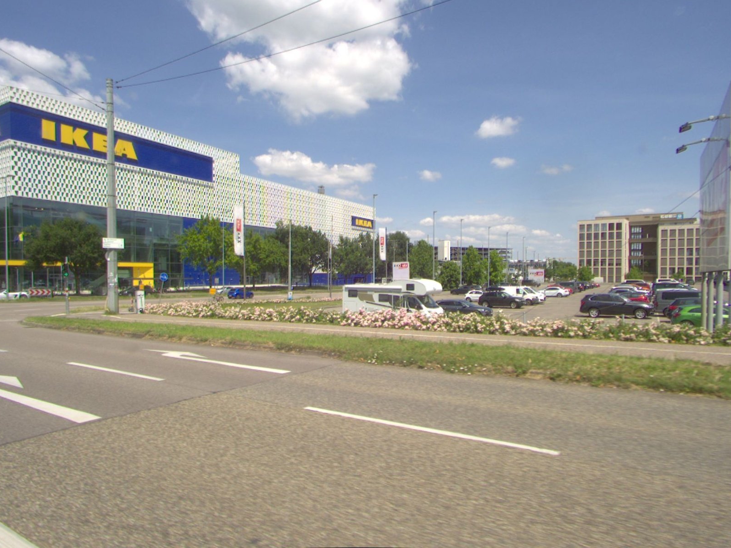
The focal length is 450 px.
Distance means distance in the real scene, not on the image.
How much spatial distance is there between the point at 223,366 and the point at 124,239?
18421mm

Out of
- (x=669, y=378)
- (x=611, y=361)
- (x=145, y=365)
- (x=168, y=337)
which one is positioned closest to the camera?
(x=669, y=378)

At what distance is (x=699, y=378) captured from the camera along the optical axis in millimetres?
6688

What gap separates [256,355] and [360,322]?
6.10 metres

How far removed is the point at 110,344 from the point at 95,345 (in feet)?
1.11

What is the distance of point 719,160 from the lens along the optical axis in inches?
498

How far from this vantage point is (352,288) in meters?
30.8

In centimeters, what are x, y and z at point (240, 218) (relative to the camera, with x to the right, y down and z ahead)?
(-1344, -574, 4808)

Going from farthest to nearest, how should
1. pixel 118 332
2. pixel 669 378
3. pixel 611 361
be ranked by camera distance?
pixel 118 332 → pixel 611 361 → pixel 669 378

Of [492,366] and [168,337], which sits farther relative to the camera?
[168,337]

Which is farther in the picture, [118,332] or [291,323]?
[291,323]

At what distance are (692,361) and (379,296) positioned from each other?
22.4 m

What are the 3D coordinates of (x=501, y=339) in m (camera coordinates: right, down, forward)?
(3.55, 1.64, 11.74)

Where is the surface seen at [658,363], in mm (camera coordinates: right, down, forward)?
(4888, 1443, 7565)

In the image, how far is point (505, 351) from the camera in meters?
8.86

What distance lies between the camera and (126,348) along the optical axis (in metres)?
10.8

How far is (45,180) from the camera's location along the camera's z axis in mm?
75461

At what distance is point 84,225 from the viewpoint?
66.4m

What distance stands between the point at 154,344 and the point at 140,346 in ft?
1.47

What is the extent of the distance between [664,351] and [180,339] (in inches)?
467

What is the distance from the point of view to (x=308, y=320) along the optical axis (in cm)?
1696

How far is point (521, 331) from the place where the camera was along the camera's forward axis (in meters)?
12.9

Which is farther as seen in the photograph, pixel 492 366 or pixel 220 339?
pixel 220 339
